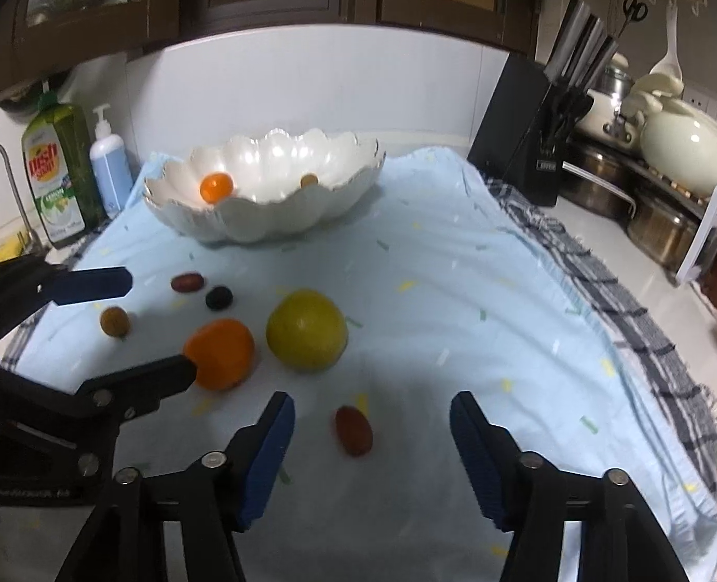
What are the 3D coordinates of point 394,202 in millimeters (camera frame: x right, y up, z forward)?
(44, 110, 386)

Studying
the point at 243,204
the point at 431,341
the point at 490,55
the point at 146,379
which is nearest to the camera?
the point at 146,379

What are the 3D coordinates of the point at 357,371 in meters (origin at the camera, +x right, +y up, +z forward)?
(-0.001, -0.050, 0.195)

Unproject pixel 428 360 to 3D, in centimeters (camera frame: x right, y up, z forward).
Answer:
(4.5, -4.5, 20.1)

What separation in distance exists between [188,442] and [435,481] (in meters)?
0.14

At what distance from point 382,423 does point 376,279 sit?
12.8cm

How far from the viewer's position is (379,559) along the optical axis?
10.7 centimetres

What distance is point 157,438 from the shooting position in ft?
0.49

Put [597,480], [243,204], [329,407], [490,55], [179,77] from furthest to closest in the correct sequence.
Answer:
[490,55] → [179,77] → [243,204] → [329,407] → [597,480]

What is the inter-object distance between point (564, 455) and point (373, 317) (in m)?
0.16

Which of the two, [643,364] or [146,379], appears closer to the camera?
[146,379]

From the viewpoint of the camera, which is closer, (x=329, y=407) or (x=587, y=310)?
(x=329, y=407)

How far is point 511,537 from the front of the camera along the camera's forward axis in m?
0.11

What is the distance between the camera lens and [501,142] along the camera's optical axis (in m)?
0.42

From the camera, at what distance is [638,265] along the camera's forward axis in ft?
1.08

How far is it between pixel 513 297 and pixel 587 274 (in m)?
0.13

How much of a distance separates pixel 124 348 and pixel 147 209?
286mm

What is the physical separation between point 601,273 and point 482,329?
21.0 cm

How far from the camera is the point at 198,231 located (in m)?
0.27

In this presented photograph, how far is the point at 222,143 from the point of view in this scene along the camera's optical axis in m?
0.45

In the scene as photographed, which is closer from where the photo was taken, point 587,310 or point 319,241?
point 587,310

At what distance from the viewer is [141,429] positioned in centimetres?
15.2

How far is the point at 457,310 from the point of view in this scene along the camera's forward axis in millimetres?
236
